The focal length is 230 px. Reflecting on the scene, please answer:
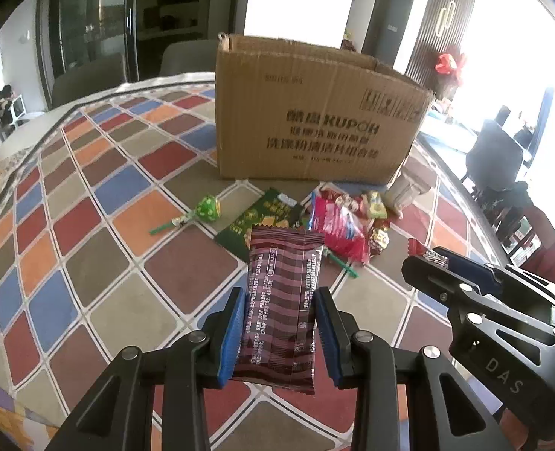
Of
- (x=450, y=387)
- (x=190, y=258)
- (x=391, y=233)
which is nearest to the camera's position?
(x=450, y=387)

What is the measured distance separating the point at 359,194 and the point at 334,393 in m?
0.23

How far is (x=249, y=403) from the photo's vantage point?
0.417ft

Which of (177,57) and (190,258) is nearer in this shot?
(190,258)

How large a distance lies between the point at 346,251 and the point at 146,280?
0.606ft

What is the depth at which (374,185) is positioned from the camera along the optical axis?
0.973 feet

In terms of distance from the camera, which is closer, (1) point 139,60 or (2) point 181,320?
(2) point 181,320

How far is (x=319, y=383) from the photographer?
0.463ft

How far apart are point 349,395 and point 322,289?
3.99 inches

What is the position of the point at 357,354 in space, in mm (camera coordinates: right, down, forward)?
(29, 46, 71)

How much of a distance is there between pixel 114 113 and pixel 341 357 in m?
0.58

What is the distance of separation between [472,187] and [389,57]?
1.86 meters

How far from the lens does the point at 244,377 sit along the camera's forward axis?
0.316 feet

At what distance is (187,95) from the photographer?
43.7 centimetres

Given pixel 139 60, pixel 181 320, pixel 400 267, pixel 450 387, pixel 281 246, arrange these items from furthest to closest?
pixel 139 60 > pixel 400 267 > pixel 181 320 > pixel 281 246 > pixel 450 387

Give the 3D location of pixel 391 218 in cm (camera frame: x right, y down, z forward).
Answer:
(13.9, -1.0, 26.1)

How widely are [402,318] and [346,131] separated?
7.69 inches

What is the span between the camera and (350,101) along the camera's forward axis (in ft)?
0.63

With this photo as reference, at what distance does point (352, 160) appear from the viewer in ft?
0.84

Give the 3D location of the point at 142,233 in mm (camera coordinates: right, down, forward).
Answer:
(-136, 7, 205)

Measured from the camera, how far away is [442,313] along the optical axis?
0.610 feet

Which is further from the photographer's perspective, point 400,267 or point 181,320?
point 400,267

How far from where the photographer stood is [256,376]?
0.313 feet
